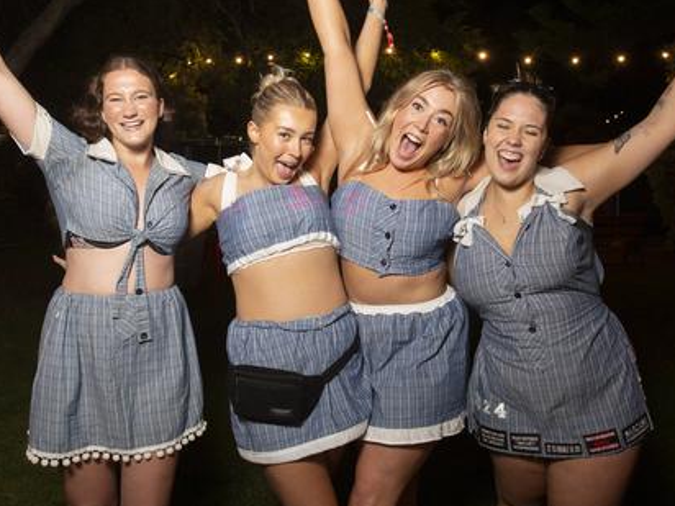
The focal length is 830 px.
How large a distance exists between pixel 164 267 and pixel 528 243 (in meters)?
1.33

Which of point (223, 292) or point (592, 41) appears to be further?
point (223, 292)

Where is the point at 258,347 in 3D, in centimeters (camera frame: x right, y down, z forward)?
(-27, 32, 282)

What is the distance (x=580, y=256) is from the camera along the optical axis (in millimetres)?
2901

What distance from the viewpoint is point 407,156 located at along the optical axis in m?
3.02

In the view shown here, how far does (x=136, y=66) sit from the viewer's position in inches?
120

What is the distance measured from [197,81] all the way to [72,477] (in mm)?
25941

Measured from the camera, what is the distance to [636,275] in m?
13.2

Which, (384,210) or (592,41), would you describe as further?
(592,41)

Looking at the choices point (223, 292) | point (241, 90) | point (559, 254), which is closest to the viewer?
point (559, 254)

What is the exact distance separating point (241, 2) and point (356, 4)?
2.13m

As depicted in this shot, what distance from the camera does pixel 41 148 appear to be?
9.84ft

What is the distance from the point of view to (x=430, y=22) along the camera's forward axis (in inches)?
467

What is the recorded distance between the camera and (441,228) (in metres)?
3.04

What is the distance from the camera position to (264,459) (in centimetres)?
286

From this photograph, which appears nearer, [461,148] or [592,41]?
[461,148]

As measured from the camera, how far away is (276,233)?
284cm

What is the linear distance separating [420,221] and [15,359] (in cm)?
595

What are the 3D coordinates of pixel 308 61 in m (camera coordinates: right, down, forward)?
(-0.79, -5.30, 22.71)

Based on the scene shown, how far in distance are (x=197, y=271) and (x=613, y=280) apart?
6185mm

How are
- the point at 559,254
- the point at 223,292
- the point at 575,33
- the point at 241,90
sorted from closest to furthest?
the point at 559,254 < the point at 575,33 < the point at 223,292 < the point at 241,90

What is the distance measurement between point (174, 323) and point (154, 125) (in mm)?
742

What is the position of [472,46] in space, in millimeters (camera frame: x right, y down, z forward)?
(2990, -4570, 18252)
